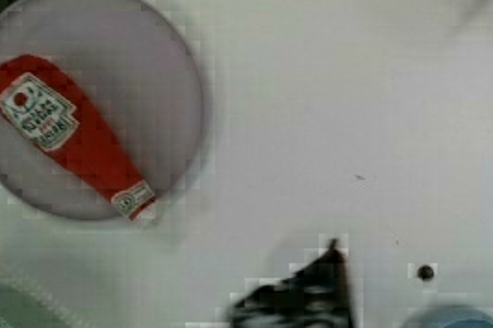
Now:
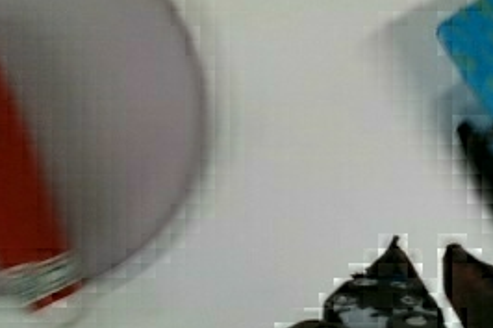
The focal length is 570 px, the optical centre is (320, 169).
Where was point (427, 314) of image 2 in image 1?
on the gripper
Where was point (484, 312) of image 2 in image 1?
on the gripper
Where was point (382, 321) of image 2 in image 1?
on the gripper
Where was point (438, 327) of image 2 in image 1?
on the gripper
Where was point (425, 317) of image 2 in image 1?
on the gripper
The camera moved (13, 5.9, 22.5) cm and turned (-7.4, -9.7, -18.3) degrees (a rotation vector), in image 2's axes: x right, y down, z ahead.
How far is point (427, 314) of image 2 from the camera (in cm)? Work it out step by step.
In image 1: it moves with the camera, so can't triangulate
Depth by eye ~ 11.7 cm
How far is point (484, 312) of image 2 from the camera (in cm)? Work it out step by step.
In image 1: it moves with the camera, so can't triangulate
Depth by eye ~ 14.4 cm
